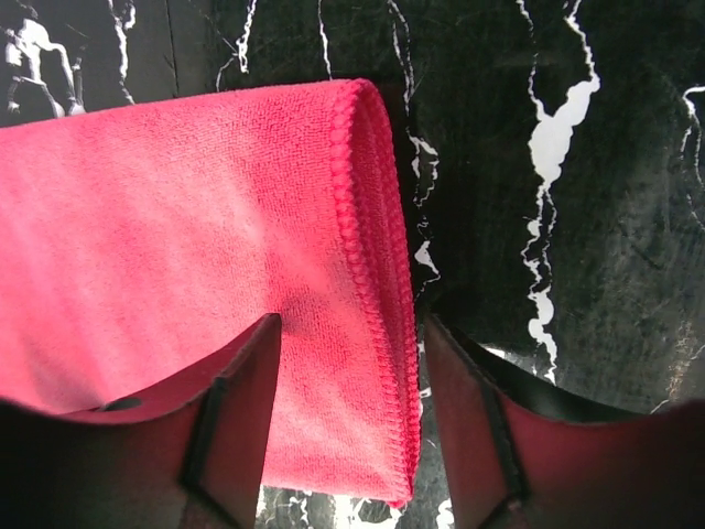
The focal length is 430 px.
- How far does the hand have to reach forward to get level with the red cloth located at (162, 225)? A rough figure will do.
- Roughly 0.03 meters ahead of the tips.
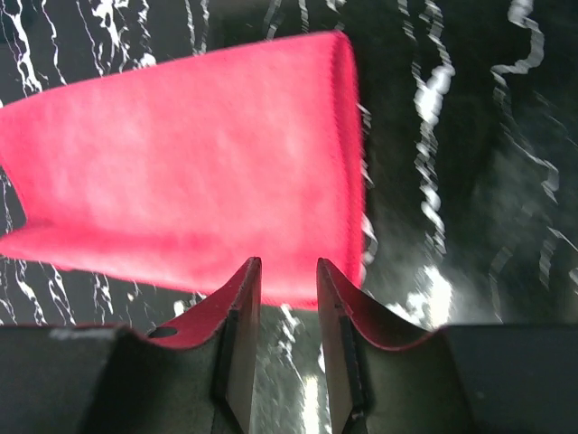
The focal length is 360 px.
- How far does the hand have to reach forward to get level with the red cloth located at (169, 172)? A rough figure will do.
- Roughly 0.10 meters ahead of the tips.
